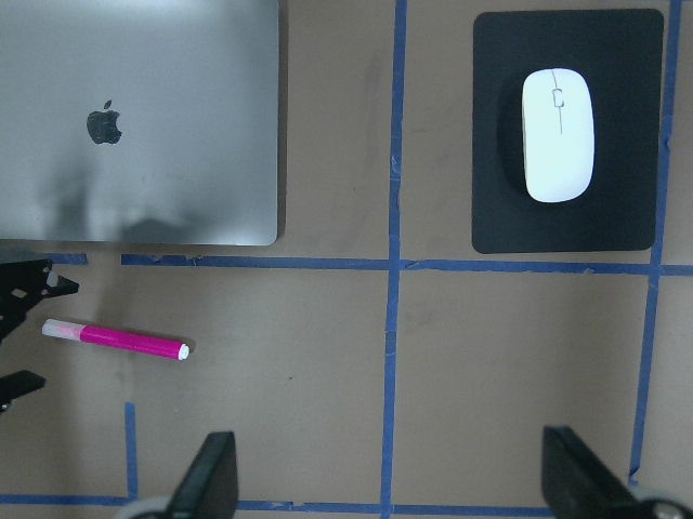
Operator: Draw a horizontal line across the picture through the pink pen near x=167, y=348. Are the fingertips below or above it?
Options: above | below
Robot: below
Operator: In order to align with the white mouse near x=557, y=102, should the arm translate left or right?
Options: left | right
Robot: right
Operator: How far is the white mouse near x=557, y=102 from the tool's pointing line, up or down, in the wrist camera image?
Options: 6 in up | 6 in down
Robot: 6 in up
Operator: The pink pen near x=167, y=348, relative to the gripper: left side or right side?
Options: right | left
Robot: left
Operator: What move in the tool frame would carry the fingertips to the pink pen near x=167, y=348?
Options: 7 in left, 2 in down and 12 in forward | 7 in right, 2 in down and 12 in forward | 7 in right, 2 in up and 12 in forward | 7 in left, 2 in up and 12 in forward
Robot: 7 in left, 2 in down and 12 in forward
